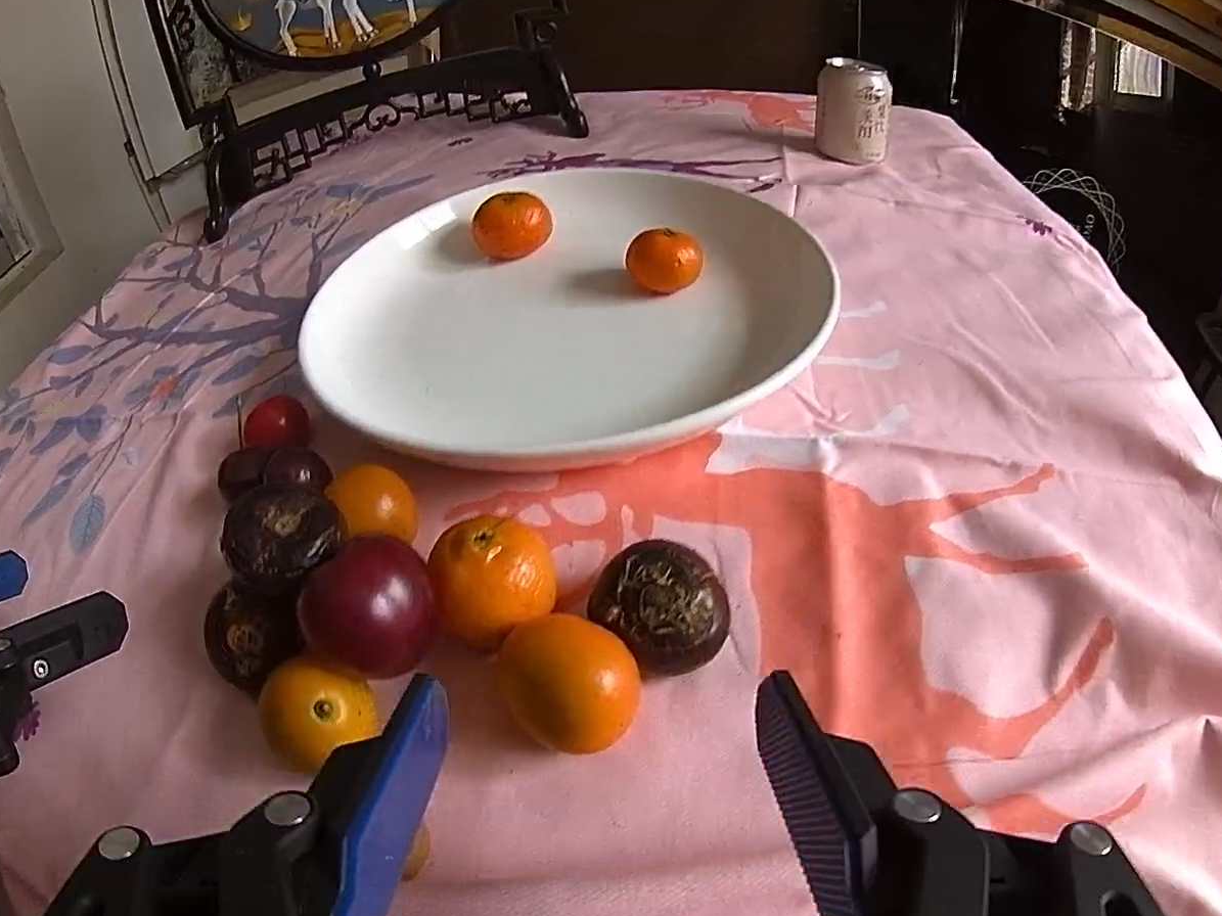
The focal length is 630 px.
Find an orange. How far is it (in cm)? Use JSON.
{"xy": [572, 686], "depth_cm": 15.3}
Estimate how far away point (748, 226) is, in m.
0.309
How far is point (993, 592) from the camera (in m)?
0.184
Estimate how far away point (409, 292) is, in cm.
31.8
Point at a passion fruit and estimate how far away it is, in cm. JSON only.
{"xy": [657, 593], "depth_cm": 17.6}
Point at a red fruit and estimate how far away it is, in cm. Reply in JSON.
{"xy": [367, 612], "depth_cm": 14.9}
